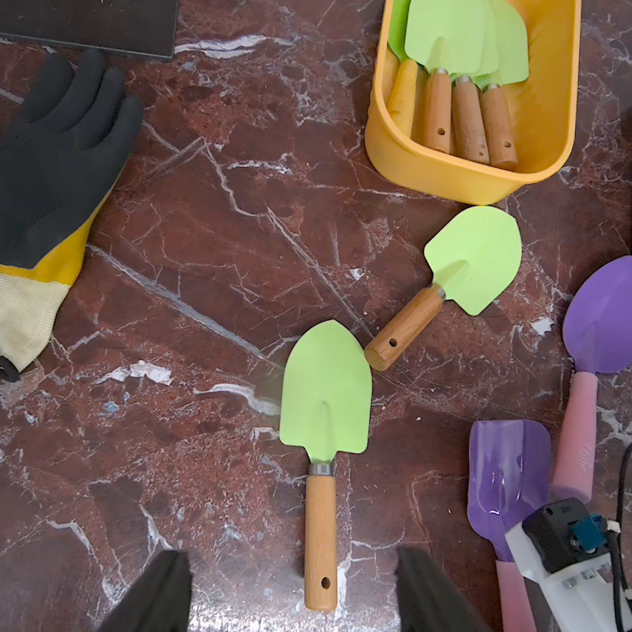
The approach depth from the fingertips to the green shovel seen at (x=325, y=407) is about 20 centimetres.
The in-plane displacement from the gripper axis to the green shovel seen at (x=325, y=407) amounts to 3 centimetres to the right and 10 centimetres down.
